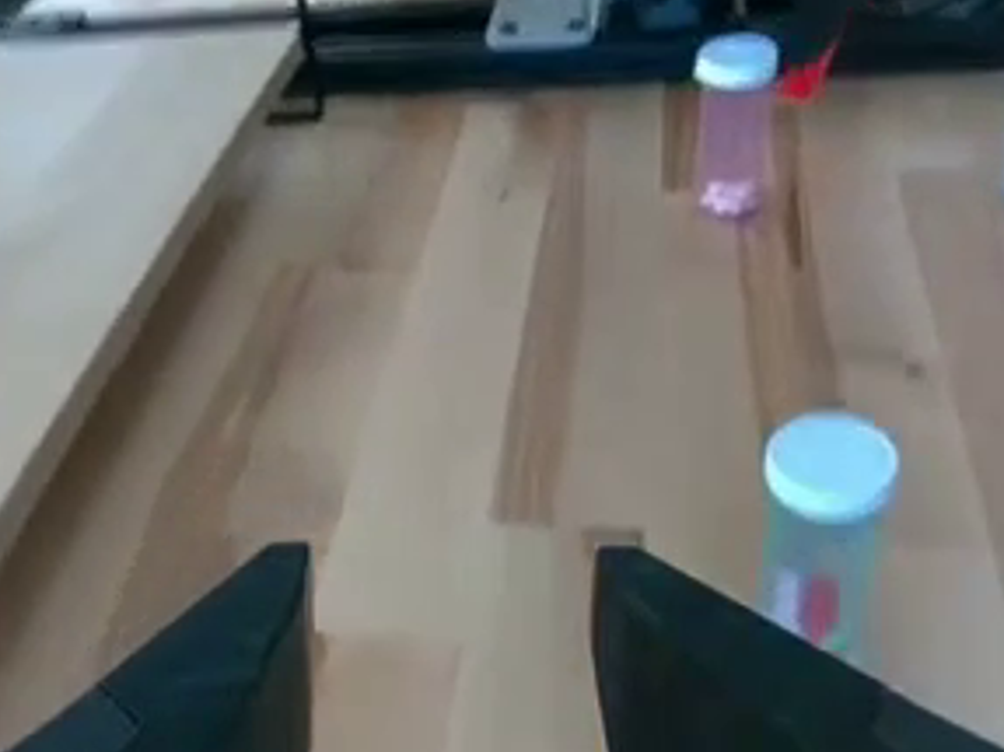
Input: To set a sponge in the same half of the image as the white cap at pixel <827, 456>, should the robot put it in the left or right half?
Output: Right
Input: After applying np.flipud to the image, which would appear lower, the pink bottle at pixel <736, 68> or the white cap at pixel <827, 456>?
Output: The pink bottle
